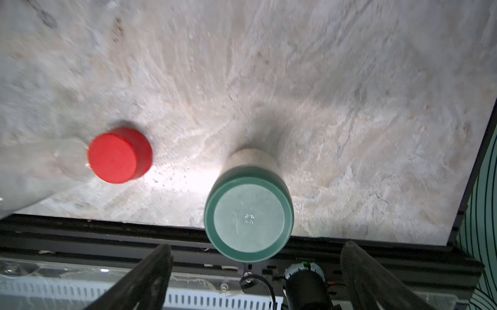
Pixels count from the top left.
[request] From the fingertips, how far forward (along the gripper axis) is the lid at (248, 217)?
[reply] 50 millimetres
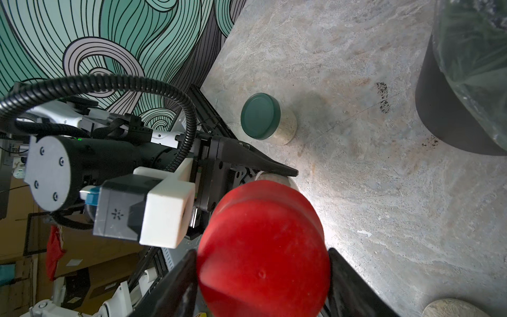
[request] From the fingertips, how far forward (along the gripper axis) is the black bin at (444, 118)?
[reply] 151 millimetres
